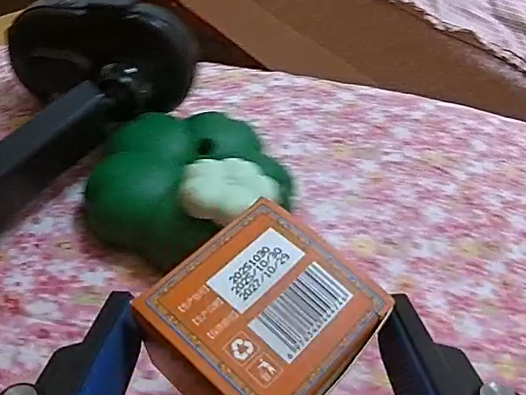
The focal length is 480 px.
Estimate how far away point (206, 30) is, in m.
1.25
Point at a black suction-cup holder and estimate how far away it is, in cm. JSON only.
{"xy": [41, 150], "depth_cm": 18.7}
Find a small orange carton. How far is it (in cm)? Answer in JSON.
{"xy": [263, 326], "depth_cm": 9.9}
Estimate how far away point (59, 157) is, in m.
0.20
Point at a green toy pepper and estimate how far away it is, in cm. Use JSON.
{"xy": [177, 193], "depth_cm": 19.0}
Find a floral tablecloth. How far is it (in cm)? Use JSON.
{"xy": [466, 208], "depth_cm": 25.7}
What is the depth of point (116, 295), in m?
0.11
